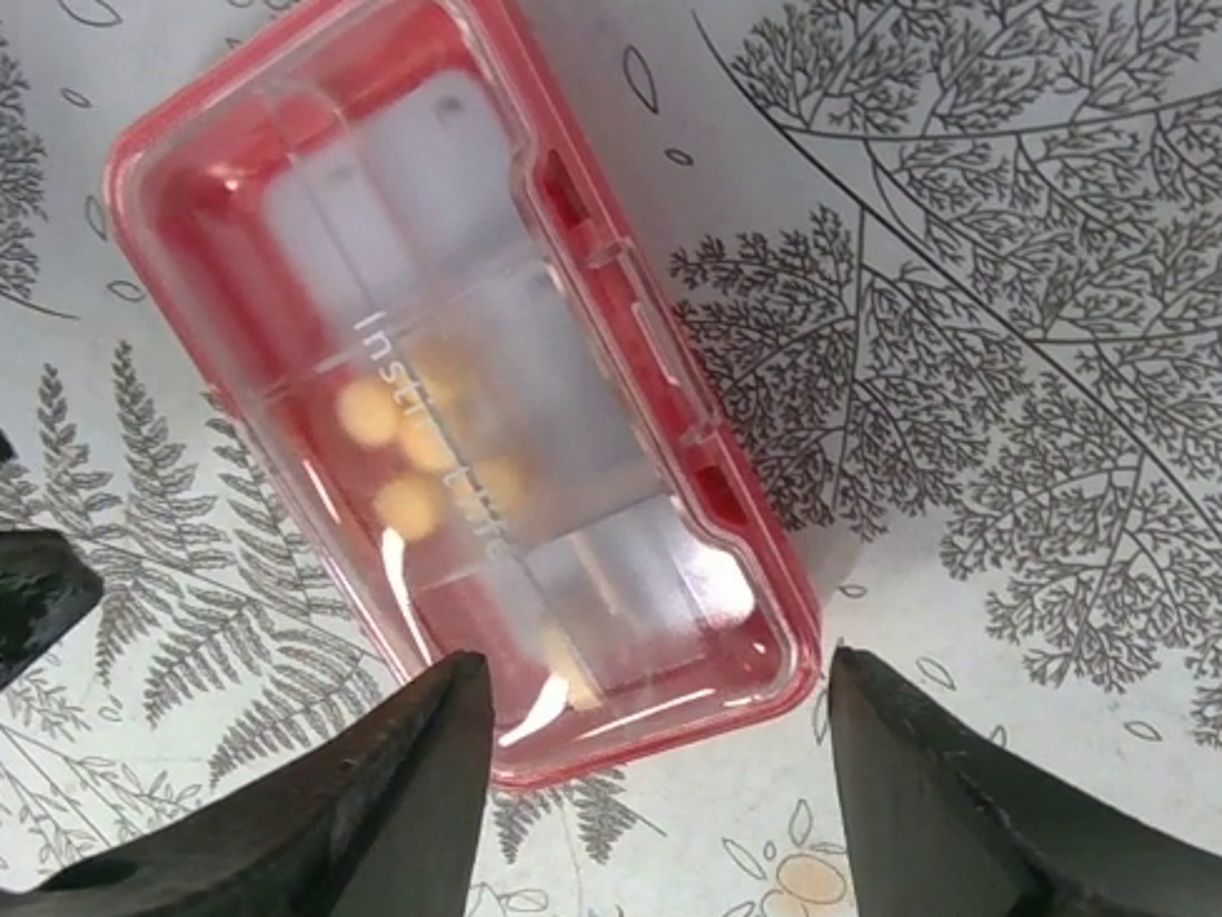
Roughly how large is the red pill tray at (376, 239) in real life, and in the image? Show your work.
Physical size ~ 11.5 cm
Edges: (266, 31), (653, 750)
Size in pixels = sqrt((653 - 266)**2 + (750 - 31)**2) = 817 px
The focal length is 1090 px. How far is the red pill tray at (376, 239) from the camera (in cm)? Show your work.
Distance from the camera = focal length * physical size / size in pixels = 1090 * 11.5 / 817 = 15.3 cm
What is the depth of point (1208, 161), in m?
0.134
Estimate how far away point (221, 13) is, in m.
0.157
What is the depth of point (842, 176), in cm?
14.6
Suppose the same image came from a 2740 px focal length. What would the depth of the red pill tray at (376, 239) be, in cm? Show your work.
Distance from the camera = focal length * physical size / size in pixels = 2740 * 11.5 / 817 = 38.6 cm
